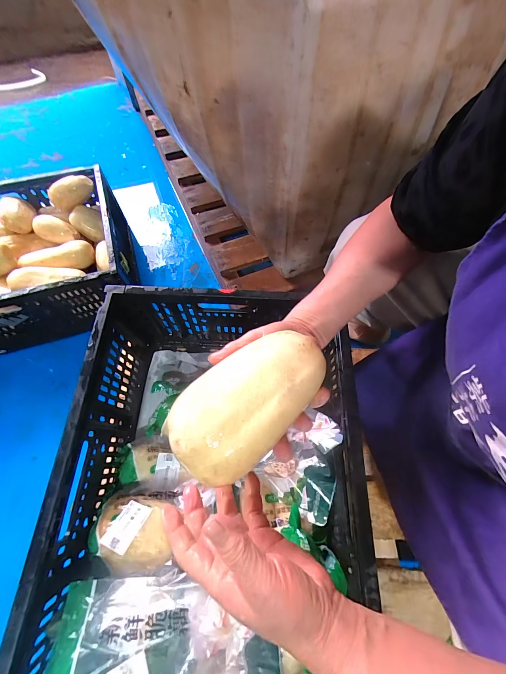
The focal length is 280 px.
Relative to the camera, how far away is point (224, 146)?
1.727 ft

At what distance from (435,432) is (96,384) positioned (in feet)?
1.749

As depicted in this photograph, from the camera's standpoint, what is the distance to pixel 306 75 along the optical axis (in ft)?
1.247

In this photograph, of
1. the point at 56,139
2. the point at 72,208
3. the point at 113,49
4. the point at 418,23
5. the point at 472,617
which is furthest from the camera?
the point at 56,139

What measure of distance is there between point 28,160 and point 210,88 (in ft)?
4.093

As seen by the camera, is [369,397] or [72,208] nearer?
[369,397]

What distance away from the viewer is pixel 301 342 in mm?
262

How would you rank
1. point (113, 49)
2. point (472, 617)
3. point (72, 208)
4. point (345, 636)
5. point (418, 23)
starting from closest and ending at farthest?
point (345, 636), point (472, 617), point (418, 23), point (113, 49), point (72, 208)

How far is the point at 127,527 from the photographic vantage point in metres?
0.399

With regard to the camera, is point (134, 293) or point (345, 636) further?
point (134, 293)

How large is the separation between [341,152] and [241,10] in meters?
0.238

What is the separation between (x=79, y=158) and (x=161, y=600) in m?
1.613

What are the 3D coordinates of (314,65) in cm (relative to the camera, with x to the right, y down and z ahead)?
(8.4, -37.0, 36.4)

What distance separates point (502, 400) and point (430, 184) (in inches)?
7.51

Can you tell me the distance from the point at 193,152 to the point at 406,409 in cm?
70.9

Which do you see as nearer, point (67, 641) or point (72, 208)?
point (67, 641)

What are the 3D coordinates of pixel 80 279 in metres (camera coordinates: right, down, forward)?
(-0.405, -0.136, 0.645)

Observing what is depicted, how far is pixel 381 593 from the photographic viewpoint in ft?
1.634

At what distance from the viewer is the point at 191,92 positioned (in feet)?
1.604

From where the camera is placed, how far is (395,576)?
0.508m

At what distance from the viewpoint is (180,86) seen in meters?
0.495

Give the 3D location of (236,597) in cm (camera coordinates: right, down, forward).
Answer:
(-1.2, 19.3, 20.9)

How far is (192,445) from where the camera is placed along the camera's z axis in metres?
0.225
